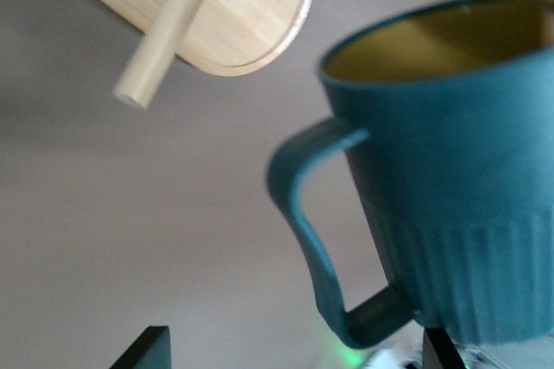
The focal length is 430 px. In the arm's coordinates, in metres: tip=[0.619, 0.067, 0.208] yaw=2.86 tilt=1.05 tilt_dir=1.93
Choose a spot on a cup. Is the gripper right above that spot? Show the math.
Cup: pixel (468, 124)
Where the gripper would land: (59, 97)
Error right in the picture ≈ 0.041 m
Error up in the picture ≈ 0.096 m (measured parallel to the ground, though from here the point appears below the landing spot)
Picture right, in the arm's axes = (cos(yaw), sin(yaw)) = (cos(2.86), sin(2.86)) = (-0.961, 0.278)
Picture up, in the arm's axes = (-sin(yaw), cos(yaw)) = (-0.278, -0.961)
Move = error right * picture right + error up * picture up = 0.041 * (-0.961, 0.278) + 0.096 * (-0.278, -0.961) = (-0.066, -0.081) m
New position = tip + move = (0.619, 0.067) + (-0.066, -0.081) = (0.553, -0.014) m
Length of the move = sqrt((-0.066)^2 + (-0.081)^2) = 0.104 m
Lined up (within 0.02 m)? 0.104 >= 0.02, so no
